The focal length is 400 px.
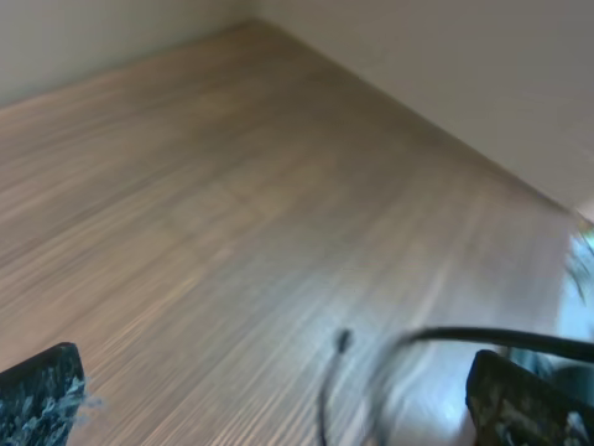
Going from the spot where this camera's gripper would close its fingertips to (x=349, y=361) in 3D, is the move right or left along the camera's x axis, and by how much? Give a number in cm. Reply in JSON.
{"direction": "right", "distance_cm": 6.4}

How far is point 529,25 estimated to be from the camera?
67.4 cm

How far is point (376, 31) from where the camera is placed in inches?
32.11

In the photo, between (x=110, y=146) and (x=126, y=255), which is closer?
(x=126, y=255)

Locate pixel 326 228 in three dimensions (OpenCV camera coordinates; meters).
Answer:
(0.040, 0.008, 0.570)

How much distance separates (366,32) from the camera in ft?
2.71

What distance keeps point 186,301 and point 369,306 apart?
226 mm

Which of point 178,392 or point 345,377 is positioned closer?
point 178,392

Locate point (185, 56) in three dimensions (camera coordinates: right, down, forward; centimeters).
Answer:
(-20.9, -31.1, 73.9)

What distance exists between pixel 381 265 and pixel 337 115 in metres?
0.33

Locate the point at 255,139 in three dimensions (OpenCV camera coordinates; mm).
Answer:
(-68, -135, 647)

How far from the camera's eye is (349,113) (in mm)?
777

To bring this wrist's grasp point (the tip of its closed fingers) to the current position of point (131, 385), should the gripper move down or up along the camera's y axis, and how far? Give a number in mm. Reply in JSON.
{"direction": "down", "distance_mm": 121}

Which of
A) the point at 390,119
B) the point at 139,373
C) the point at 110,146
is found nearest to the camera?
the point at 139,373

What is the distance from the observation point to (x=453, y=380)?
480 millimetres

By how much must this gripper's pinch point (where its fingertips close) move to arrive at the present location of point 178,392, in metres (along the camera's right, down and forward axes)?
(-0.109, 0.129, 0.286)

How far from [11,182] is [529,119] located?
0.83 metres

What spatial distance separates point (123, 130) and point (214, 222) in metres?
0.21

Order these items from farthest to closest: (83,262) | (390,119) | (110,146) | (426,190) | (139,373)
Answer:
(390,119) → (426,190) → (110,146) → (83,262) → (139,373)

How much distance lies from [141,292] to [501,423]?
1.340 ft

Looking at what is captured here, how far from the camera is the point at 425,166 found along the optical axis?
739 mm

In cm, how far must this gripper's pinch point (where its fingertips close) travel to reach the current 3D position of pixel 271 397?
34.1

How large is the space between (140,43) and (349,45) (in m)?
0.43

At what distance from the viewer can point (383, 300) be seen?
1.713 feet

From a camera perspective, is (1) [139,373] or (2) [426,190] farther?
(2) [426,190]

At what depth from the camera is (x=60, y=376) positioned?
8.3cm

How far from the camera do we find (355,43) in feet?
2.79
